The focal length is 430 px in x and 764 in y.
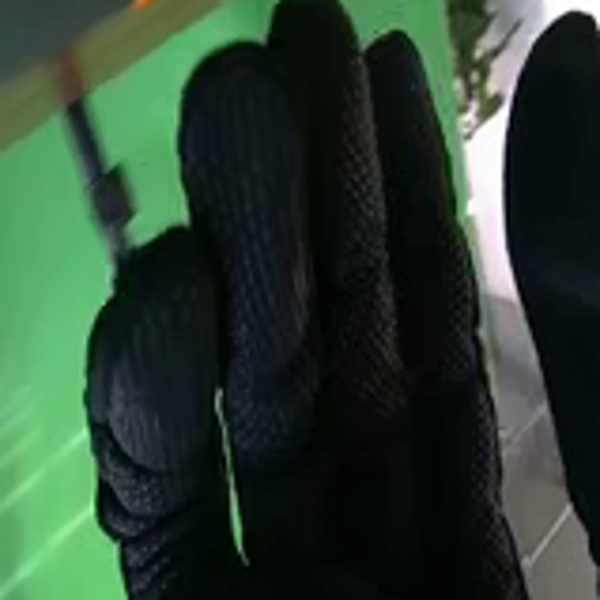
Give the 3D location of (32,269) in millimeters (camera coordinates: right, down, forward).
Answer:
(-674, -41, 1169)

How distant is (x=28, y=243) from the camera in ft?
3.809

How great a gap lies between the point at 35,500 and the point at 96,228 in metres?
0.442

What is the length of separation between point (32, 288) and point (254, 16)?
0.724 metres

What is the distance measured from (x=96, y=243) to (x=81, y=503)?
0.414 meters

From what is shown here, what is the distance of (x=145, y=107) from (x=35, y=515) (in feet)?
2.246

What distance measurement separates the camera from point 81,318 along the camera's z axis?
1.210m

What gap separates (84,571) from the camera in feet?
4.184

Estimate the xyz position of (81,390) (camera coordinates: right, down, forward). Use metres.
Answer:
(-0.588, 0.140, 1.226)

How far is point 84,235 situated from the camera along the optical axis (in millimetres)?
1197

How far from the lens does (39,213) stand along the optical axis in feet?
3.819

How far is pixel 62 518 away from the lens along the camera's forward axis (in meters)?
1.242

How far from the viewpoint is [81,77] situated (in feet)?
1.201

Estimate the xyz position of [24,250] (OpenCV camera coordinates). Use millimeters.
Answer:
(-687, -68, 1161)

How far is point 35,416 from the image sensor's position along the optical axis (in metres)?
1.198

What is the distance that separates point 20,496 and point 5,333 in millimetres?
246

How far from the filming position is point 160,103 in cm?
124.3
